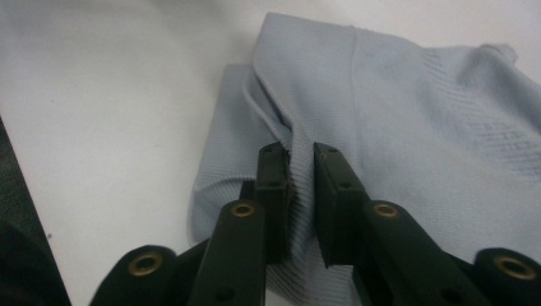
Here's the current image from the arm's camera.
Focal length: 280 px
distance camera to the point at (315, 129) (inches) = 5.2
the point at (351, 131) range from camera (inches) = 5.2
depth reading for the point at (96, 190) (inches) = 5.6
